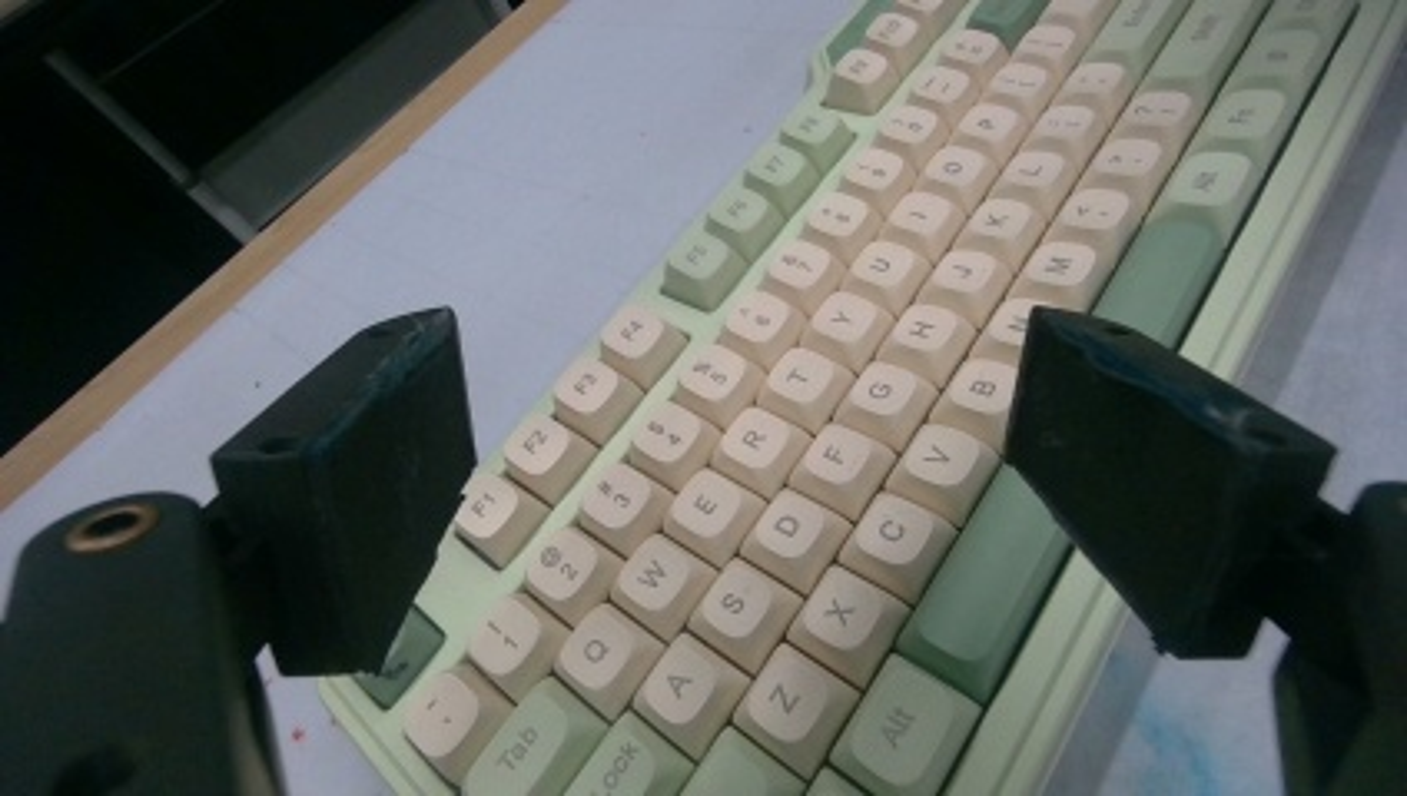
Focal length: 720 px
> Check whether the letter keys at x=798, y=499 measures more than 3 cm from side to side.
No.
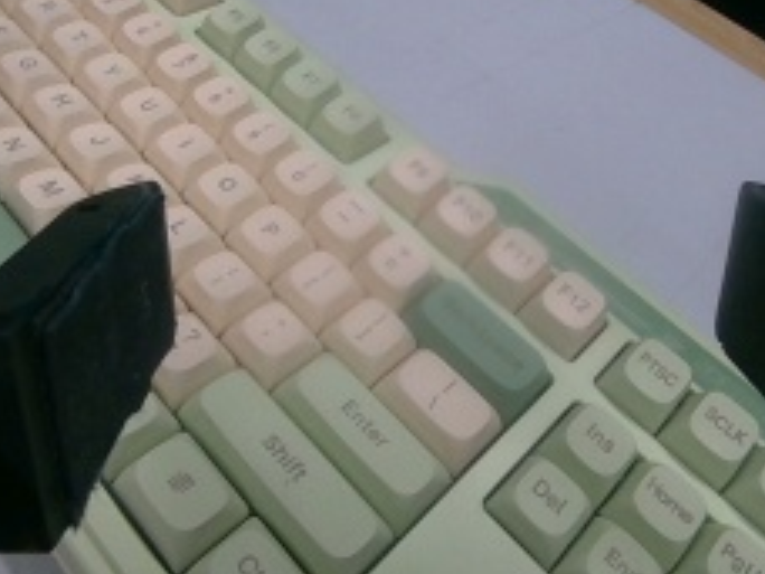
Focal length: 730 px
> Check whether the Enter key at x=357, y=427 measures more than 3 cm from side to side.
No.
